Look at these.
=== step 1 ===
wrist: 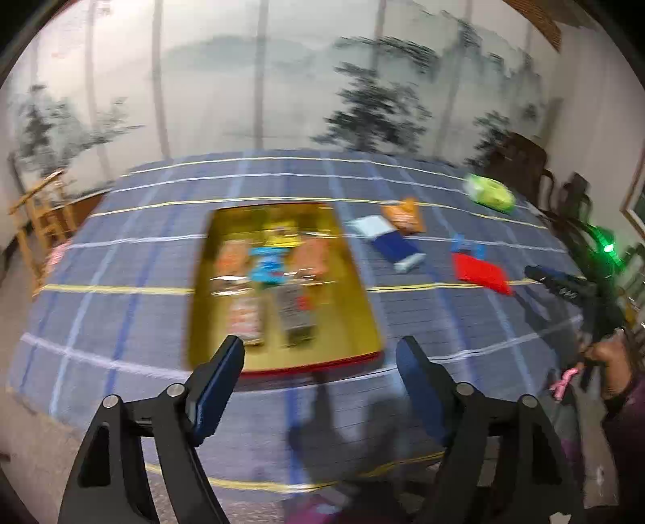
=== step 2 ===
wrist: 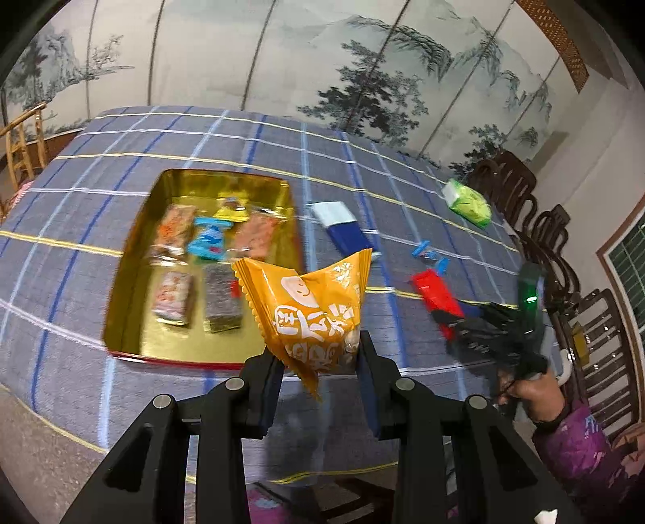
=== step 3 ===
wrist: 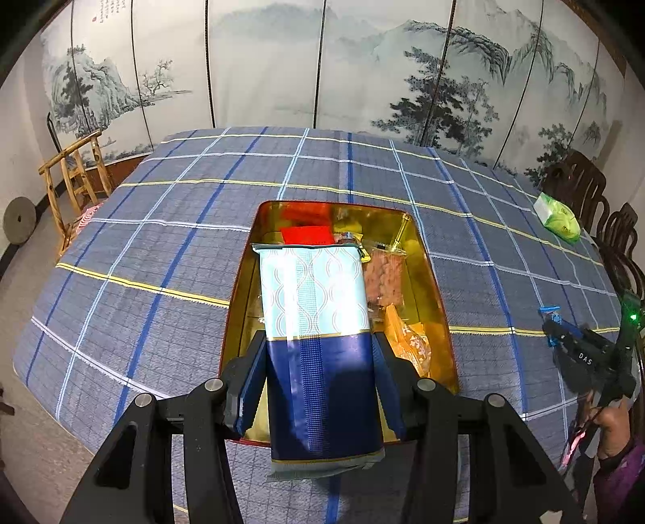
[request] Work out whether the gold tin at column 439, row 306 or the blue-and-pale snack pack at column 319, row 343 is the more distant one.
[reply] the gold tin
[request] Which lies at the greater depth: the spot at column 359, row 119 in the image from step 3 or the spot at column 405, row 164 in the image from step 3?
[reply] the spot at column 359, row 119 in the image from step 3
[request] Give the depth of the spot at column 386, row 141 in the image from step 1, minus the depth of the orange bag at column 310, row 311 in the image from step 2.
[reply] 1.019 m
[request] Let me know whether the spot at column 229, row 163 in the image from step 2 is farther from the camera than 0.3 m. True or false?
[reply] true
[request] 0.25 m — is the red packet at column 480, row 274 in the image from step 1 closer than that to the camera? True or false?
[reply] false
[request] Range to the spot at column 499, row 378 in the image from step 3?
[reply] around 0.202 m
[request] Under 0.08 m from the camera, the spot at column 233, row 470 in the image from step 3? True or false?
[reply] false
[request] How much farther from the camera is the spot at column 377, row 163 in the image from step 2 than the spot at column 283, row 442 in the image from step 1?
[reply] 0.377 m
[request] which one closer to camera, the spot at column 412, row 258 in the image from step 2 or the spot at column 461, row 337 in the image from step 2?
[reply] the spot at column 461, row 337 in the image from step 2
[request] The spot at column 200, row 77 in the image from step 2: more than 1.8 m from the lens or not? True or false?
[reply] false
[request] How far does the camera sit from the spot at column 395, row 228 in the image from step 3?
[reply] around 0.291 m
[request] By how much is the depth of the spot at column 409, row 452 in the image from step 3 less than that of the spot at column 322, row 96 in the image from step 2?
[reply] 0.740 m
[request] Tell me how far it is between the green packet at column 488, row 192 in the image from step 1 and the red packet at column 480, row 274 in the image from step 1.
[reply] around 0.334 m
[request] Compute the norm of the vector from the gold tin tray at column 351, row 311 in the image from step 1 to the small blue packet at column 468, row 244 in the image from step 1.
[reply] around 0.290 m
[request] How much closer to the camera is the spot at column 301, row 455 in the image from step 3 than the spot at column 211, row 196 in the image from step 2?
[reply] 0.223 m
